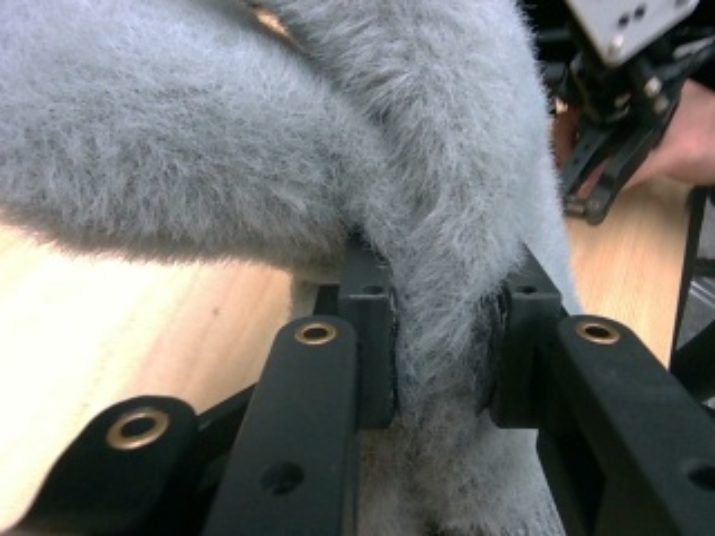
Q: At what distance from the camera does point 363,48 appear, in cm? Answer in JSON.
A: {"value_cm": 8.8}
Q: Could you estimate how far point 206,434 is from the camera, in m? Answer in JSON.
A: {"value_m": 0.068}
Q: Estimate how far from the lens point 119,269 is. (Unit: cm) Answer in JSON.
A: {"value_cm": 22.8}
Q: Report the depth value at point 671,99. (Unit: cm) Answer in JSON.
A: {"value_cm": 23.1}
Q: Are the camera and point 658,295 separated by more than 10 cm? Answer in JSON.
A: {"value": true}
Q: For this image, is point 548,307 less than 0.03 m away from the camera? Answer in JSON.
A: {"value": false}
